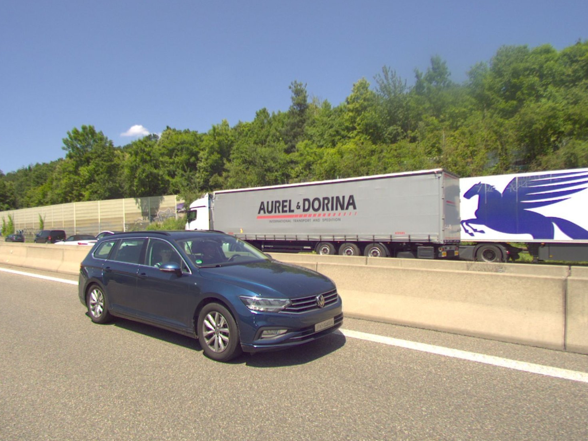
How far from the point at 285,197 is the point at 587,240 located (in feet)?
42.5

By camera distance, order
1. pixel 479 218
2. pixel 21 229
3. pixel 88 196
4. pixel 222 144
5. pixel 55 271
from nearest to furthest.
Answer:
pixel 55 271 < pixel 479 218 < pixel 222 144 < pixel 88 196 < pixel 21 229

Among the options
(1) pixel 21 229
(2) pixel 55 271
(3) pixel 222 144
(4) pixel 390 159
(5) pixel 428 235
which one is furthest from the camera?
(1) pixel 21 229

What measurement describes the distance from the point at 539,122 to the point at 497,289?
3054 centimetres

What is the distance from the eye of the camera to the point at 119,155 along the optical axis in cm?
7310

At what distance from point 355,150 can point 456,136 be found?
29.6 feet

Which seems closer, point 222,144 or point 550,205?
point 550,205

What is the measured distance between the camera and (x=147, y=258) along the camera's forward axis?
5.43 m

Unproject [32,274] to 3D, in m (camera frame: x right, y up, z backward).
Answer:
(-8.93, -1.80, -12.79)

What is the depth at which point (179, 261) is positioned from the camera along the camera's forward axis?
5403 mm

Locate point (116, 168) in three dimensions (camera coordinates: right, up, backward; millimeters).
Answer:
(-28889, 8151, -62212)

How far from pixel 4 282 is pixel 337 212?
13669mm

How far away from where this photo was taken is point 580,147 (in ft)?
92.0

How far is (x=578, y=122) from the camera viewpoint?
3065cm

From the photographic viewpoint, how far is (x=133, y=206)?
55519 millimetres

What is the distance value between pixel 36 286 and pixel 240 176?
3729 cm

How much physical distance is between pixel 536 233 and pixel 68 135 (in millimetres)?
66423

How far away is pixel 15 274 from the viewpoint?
1288cm

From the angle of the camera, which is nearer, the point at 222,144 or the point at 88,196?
the point at 222,144

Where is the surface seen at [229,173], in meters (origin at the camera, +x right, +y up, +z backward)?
(-8.42, 5.90, -50.59)

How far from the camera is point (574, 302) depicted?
4960 millimetres

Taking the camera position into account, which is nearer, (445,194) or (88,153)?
(445,194)

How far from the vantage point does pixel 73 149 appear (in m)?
64.0
